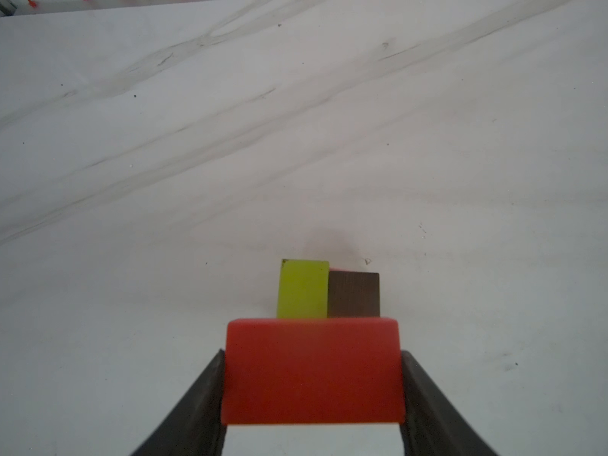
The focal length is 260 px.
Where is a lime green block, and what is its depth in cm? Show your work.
Position in the image: (304, 274)
Edge pixels: (279, 288), (327, 290)
Apparent size = sqrt((327 - 279)^2 + (290 - 288)^2) = 48 px
True size: about 2.8 cm
Depth = focal length * true size / apparent size = 260 * 2.8 / 48 = 15.2 cm
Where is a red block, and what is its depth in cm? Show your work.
Position in the image: (311, 371)
Edge pixels: (225, 371), (400, 369)
Apparent size = sqrt((400 - 225)^2 + (371 - 369)^2) = 175 px
True size: about 6.0 cm
Depth = focal length * true size / apparent size = 260 * 6.0 / 175 = 8.9 cm
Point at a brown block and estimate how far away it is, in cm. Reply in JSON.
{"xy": [352, 287], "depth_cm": 14.8}
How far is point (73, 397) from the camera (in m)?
0.193
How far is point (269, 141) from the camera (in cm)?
23.8
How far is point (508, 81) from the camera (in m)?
0.227
